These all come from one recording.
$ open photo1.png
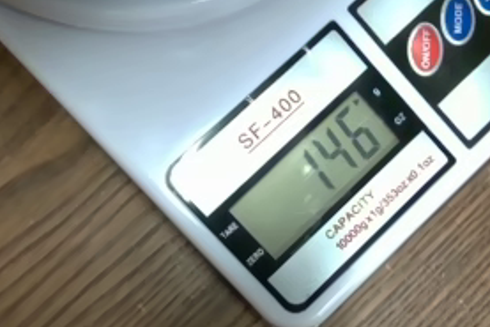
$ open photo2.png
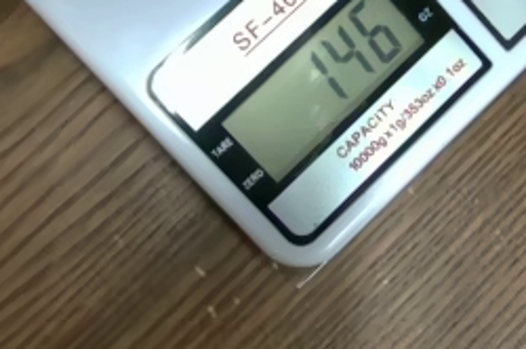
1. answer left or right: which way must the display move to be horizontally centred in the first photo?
left
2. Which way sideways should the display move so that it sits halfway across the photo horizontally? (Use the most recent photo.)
left
